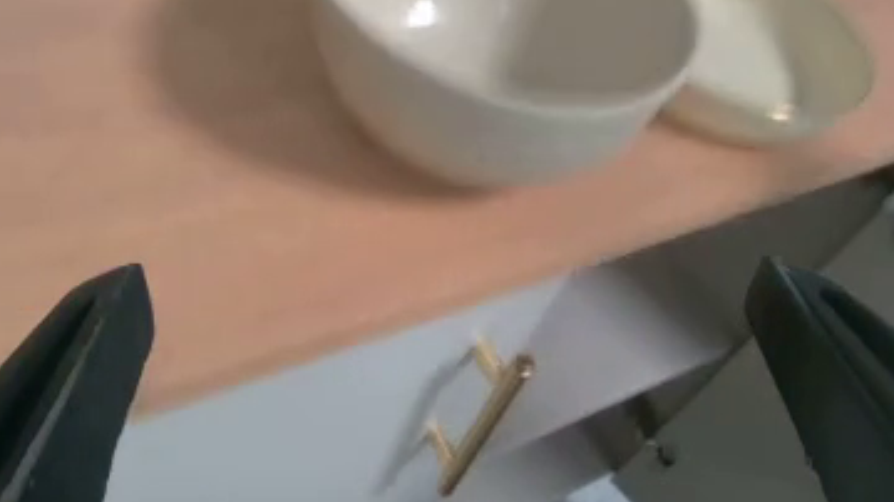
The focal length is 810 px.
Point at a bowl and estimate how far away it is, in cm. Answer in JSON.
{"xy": [505, 18], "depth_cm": 34.5}
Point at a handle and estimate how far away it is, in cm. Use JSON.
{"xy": [505, 376], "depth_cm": 39.4}
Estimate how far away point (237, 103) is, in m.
0.298
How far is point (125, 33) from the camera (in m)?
0.309
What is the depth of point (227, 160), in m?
0.278
